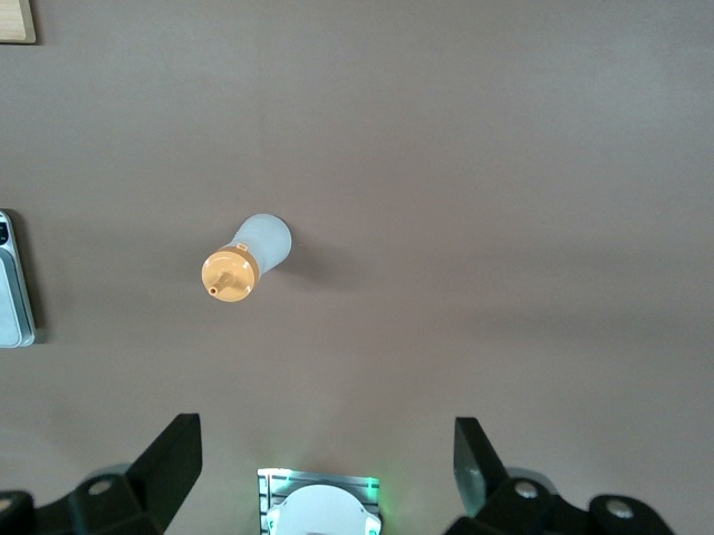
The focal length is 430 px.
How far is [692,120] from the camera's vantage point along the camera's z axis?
49.6 cm

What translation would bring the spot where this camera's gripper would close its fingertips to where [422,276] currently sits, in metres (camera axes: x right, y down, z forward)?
(0.094, -0.050, 0.411)

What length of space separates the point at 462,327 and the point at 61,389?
2.047ft

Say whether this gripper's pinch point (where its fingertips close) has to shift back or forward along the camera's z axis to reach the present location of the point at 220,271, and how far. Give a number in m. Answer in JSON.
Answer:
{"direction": "forward", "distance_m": 0.255}

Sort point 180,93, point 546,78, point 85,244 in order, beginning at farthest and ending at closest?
1. point 85,244
2. point 180,93
3. point 546,78

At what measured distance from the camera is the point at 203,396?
65.7 cm

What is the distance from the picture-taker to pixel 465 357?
1.990ft

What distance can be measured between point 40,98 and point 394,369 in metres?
0.584

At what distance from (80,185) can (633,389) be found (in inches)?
31.87

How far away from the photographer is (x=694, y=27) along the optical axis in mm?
469

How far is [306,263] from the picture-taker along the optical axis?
1.907 feet

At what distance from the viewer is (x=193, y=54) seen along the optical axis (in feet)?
1.679

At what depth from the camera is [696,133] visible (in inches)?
19.66

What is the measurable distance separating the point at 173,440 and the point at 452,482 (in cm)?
64.8

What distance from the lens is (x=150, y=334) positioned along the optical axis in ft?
2.071

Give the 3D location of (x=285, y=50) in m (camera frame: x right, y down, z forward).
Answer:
(-0.088, -0.257, 0.504)

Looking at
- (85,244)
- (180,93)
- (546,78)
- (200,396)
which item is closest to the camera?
(546,78)

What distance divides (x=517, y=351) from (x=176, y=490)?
21.45 inches

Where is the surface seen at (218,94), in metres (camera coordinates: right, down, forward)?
(-0.173, -0.214, 0.523)

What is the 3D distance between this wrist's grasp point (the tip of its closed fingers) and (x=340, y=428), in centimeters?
52.8

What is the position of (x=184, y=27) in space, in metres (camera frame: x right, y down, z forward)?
(-0.206, -0.285, 0.504)

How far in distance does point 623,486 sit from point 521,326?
0.322 meters

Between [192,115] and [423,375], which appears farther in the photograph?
[423,375]

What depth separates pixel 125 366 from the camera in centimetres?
65.1

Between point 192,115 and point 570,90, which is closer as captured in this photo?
point 570,90

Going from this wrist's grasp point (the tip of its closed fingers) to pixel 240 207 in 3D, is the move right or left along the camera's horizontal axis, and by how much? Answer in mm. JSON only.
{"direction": "left", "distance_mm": 145}

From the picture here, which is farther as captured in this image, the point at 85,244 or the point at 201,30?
the point at 85,244
